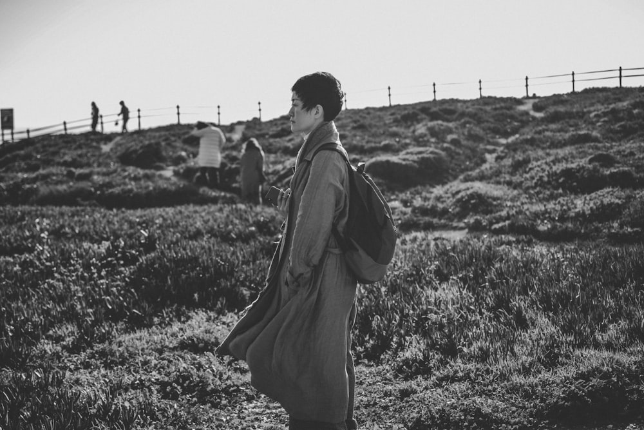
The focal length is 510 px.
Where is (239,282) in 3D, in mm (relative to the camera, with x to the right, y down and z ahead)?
(-1130, 924, 7000)

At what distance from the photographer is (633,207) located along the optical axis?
9.05 metres

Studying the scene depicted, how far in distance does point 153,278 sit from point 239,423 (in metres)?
3.57

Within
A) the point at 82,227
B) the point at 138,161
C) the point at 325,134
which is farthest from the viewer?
the point at 138,161

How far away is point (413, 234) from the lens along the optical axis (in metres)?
10.0

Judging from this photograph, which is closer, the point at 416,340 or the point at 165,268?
the point at 416,340

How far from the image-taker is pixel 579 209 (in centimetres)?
966

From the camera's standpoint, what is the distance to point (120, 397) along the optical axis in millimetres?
4113

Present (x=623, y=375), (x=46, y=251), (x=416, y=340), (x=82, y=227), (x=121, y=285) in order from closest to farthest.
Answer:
(x=623, y=375) < (x=416, y=340) < (x=121, y=285) < (x=46, y=251) < (x=82, y=227)

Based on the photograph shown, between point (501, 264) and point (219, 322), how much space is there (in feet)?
11.5

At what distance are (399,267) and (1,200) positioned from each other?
15082mm

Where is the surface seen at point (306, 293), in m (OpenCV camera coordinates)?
(-0.08, 0.43, 2.84)

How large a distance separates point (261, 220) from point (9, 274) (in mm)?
4459

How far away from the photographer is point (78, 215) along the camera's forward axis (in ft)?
40.0

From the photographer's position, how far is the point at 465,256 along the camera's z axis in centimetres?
684

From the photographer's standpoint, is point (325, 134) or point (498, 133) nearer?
point (325, 134)

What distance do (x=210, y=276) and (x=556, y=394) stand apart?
4751mm

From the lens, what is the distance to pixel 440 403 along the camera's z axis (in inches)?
152

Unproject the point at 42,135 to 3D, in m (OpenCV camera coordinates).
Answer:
(-21.16, -6.05, 38.84)

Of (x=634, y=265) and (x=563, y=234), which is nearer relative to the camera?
(x=634, y=265)

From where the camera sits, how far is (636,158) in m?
12.8

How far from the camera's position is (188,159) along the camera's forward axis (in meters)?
23.0

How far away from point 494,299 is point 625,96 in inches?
1014
